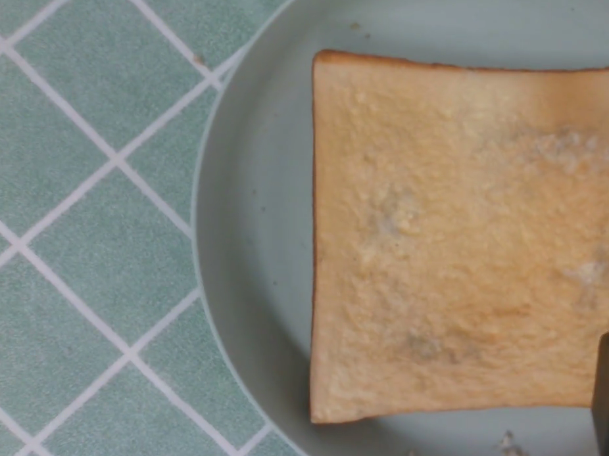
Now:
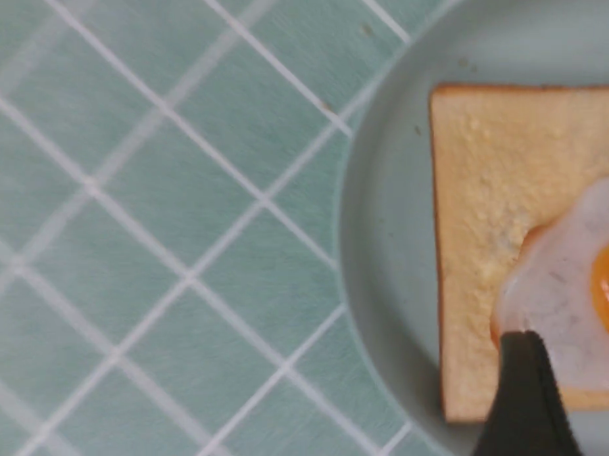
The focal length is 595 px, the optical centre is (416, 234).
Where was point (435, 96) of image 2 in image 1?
[319, 63]
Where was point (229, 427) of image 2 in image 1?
[58, 421]
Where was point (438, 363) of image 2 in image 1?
[308, 356]
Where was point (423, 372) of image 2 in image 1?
[293, 366]
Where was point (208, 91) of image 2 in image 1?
[59, 29]
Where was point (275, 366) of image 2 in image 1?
[118, 353]
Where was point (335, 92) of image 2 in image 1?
[209, 45]
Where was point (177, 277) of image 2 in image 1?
[5, 244]
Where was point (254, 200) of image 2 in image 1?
[105, 159]
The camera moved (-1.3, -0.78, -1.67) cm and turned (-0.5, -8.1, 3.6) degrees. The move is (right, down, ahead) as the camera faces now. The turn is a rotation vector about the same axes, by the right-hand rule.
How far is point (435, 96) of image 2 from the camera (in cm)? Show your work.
Same point in image 1: (319, 63)
Lens distortion: small
Corrected for the turn = (319, 63) rotated by (0.5, 8.1, -3.6) degrees = (393, 64)
Disparity in x = 393 - 435 = -42 px
Pixels from centre = 393 - 416 = -23 px
Depth = (focal length · move right - pixels from centre · move ahead) / disparity = (595 · (-1.3) - (-23) · (-1.67)) / (-42) = (-773.5 - 38.41) / (-42) = -811.91 / (-42) = 19.3 cm
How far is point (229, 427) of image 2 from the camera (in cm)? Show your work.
Same point in image 1: (58, 421)
Lens distortion: small
Corrected for the turn = (58, 421) rotated by (0.5, 8.1, -3.6) degrees = (176, 421)
Disparity in x = 176 - 229 = -53 px
Pixels from centre = 176 - 416 = -240 px
Depth = (focal length · move right - pixels from centre · move ahead) / disparity = (595 · (-1.3) - (-240) · (-1.67)) / (-53) = (-773.5 - 400.8) / (-53) = -1174.3 / (-53) = 22.2 cm
